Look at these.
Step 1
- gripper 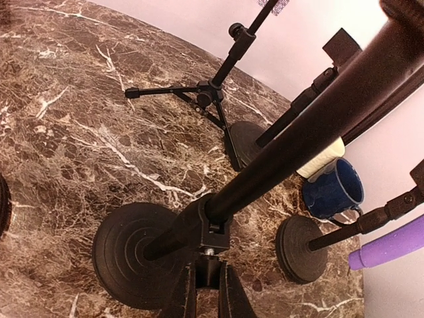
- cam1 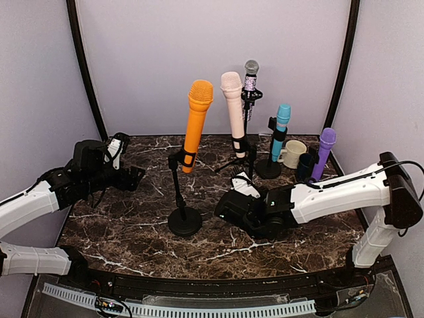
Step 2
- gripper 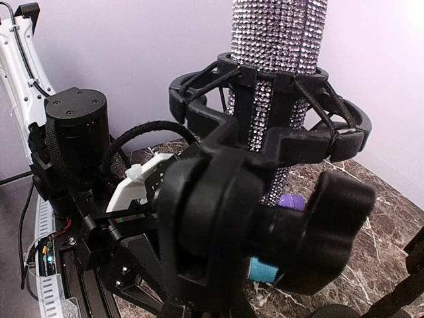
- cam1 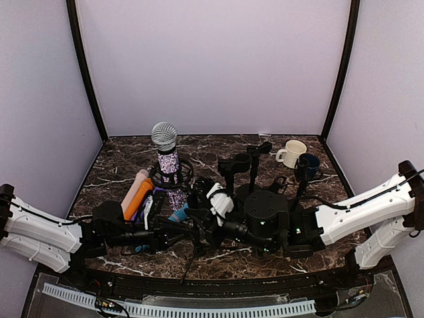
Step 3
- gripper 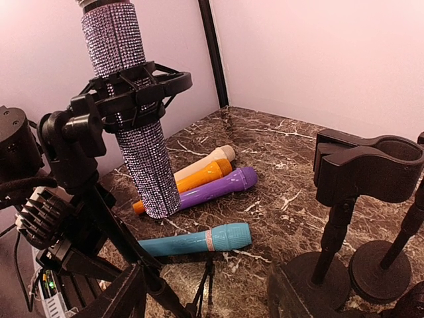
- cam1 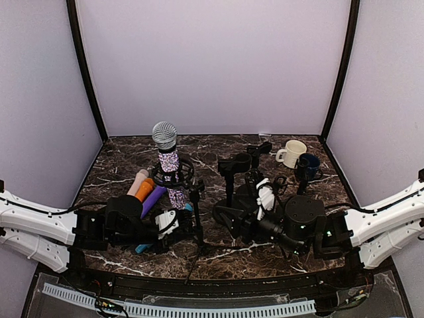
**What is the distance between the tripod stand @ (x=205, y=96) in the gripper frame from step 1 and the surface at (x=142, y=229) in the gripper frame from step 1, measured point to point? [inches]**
Somewhere around 7.5 inches.

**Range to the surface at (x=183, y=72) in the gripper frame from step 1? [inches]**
Roughly 16.0 inches from the viewpoint.

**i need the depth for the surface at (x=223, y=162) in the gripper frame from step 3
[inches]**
Close to 19.8 inches.

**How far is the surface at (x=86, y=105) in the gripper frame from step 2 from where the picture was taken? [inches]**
Its depth is about 6.6 inches.

